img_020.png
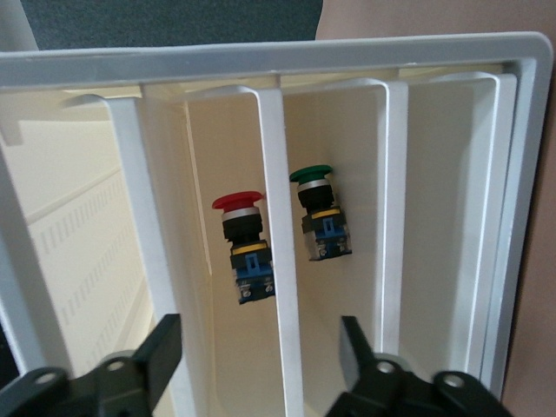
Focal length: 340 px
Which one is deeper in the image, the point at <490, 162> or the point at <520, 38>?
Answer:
I think the point at <490, 162>.
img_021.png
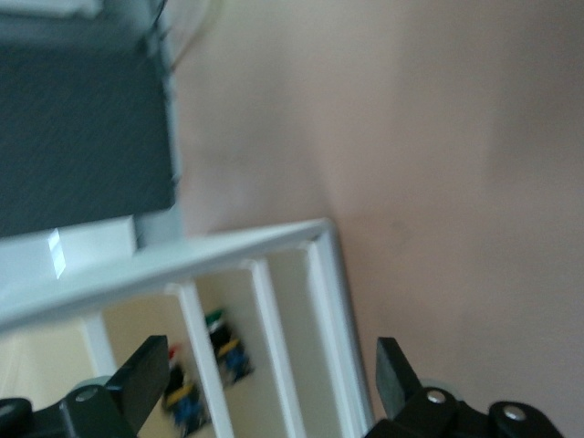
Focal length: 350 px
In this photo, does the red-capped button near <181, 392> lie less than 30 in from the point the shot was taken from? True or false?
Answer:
true
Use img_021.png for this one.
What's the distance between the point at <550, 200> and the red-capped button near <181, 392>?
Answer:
12.9 in or so.
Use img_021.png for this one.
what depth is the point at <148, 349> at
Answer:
5.3 in from the camera.
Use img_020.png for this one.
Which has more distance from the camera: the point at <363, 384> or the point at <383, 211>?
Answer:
It would be the point at <383, 211>.
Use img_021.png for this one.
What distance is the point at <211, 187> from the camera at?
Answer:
Its depth is about 22.5 in.
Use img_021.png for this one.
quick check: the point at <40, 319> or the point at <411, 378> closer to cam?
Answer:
Looks like the point at <411, 378>.
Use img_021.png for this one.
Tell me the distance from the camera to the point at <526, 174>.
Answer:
8.3 in.
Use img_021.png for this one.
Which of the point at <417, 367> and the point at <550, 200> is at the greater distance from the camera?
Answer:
the point at <417, 367>
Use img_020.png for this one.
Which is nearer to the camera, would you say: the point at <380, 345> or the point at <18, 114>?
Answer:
The point at <18, 114> is closest.
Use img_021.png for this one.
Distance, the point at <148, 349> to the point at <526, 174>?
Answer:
The distance is about 8.8 in.
